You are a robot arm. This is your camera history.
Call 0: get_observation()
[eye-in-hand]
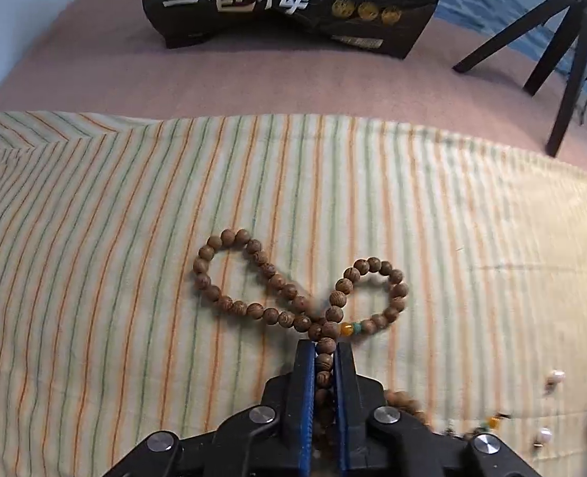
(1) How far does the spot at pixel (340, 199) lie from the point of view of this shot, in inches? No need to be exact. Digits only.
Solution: 6
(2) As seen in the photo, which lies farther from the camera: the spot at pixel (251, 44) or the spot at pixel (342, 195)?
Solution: spot at pixel (251, 44)
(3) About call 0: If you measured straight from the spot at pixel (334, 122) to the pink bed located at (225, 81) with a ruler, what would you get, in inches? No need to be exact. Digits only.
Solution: 3
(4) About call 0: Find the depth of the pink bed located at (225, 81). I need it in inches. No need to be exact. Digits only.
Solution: 8
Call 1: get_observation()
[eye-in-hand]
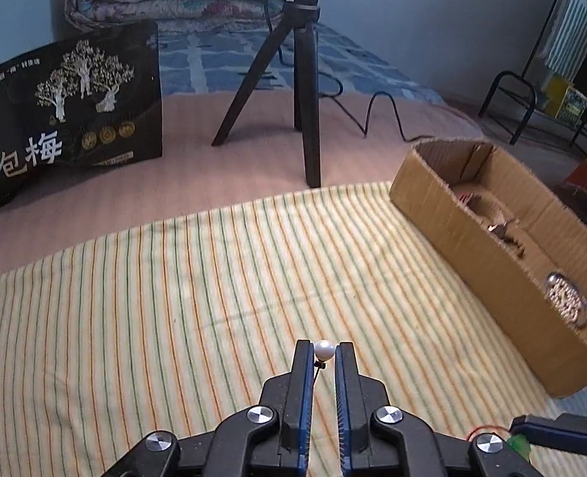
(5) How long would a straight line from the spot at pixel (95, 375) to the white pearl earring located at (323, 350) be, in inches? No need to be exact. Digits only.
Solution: 6
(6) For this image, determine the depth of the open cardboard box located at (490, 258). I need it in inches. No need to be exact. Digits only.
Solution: 8
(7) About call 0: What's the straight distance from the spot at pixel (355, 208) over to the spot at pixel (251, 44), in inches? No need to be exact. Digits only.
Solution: 7
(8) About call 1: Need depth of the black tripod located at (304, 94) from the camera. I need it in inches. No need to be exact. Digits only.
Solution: 11
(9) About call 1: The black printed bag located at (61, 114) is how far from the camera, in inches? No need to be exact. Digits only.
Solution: 9
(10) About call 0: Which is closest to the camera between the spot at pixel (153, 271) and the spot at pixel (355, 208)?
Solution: spot at pixel (153, 271)
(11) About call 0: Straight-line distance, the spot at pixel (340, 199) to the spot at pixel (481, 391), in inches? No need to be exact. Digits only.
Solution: 5
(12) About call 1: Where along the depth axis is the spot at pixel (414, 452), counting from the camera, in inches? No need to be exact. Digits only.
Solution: 2
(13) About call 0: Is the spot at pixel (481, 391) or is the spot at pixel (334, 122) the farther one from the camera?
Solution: spot at pixel (334, 122)
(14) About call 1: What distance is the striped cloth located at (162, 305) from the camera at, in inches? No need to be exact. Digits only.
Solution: 8
